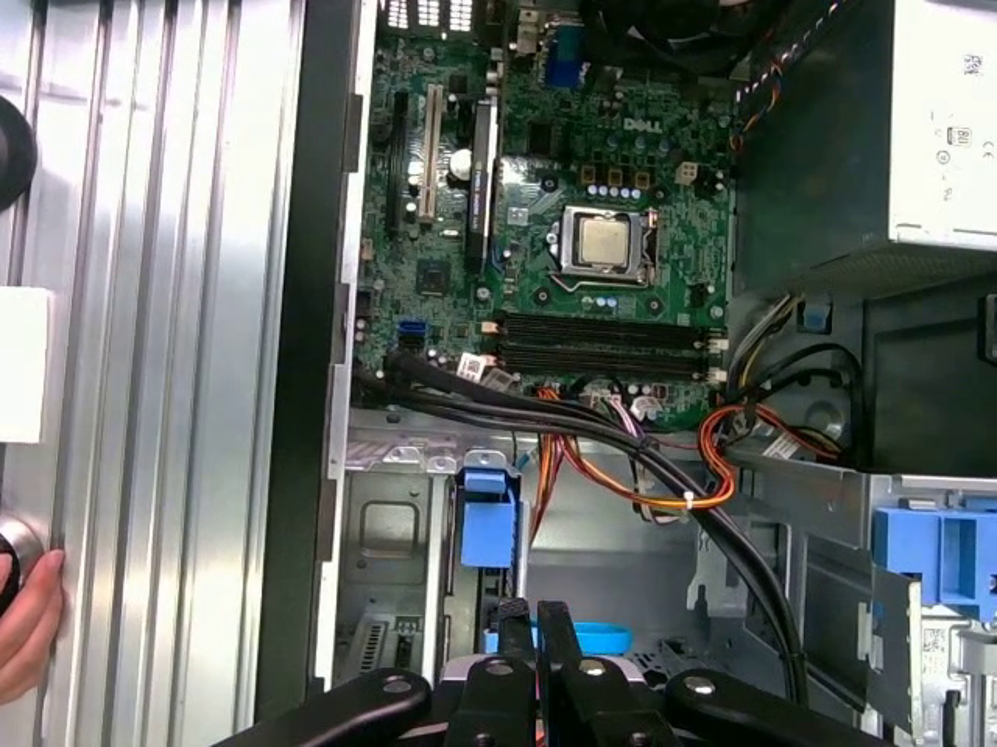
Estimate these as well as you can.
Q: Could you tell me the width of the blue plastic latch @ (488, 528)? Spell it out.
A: two centimetres
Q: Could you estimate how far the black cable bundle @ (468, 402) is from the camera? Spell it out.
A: thirty-two centimetres
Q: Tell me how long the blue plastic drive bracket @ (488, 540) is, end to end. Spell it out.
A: four centimetres
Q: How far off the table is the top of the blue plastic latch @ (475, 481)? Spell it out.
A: sixteen centimetres
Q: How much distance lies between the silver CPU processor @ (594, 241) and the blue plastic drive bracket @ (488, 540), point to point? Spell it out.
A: twenty-three centimetres
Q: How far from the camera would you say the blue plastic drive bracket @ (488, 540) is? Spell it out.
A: twenty-five centimetres
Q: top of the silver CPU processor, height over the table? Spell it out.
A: two centimetres
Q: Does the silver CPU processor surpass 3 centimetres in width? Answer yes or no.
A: yes
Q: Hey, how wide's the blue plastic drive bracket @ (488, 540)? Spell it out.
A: two centimetres
